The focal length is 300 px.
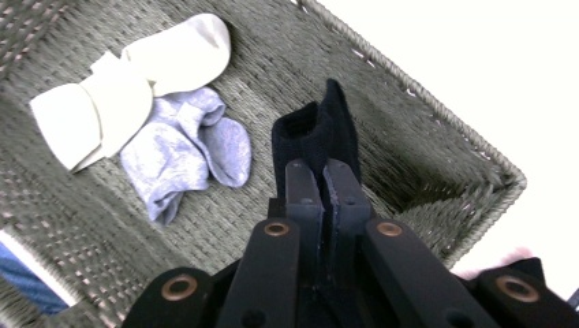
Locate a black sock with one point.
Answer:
(321, 130)

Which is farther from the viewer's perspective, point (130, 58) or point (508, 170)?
point (130, 58)

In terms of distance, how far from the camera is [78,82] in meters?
0.292

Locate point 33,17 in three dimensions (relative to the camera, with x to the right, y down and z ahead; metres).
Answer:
(-0.236, -0.135, 0.273)

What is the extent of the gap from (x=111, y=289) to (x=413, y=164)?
0.278 metres

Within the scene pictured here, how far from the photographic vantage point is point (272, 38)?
10.13 inches

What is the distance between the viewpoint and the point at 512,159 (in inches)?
10.85

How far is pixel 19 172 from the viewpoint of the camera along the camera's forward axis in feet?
0.936

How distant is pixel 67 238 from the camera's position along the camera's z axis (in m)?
0.258

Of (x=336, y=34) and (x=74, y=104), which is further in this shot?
(x=74, y=104)

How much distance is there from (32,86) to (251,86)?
221 mm

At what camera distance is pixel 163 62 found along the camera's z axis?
0.280 m

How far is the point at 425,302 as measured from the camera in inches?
1.99

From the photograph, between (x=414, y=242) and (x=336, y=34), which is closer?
(x=414, y=242)

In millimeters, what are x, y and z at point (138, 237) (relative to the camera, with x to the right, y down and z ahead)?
(-145, 71, 285)

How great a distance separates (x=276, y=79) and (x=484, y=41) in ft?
0.657

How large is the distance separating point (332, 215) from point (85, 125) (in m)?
0.289

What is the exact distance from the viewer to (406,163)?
0.889ft
